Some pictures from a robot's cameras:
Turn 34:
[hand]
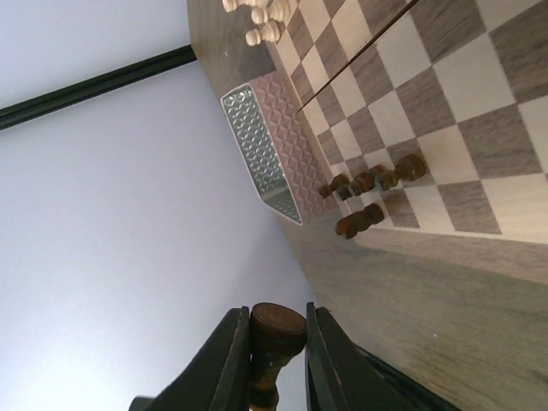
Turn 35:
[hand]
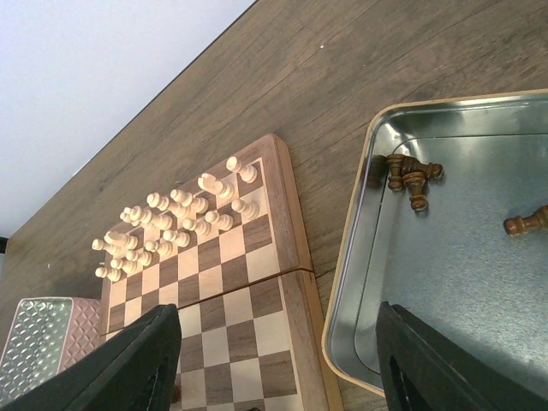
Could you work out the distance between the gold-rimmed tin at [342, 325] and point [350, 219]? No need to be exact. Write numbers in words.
Seventy-three millimetres
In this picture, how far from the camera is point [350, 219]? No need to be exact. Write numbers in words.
Two hundred twenty-four millimetres
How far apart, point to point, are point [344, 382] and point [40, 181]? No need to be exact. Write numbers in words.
Seven hundred twenty-five millimetres
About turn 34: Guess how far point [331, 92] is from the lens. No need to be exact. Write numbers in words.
Two hundred forty-nine millimetres
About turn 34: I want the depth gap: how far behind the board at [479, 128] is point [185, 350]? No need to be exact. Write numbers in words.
Five hundred seventy-two millimetres
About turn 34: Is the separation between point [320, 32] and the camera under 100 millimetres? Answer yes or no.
No
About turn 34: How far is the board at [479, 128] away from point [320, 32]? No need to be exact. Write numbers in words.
One hundred thirty millimetres
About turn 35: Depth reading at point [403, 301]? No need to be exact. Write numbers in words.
Two hundred thirty-nine millimetres
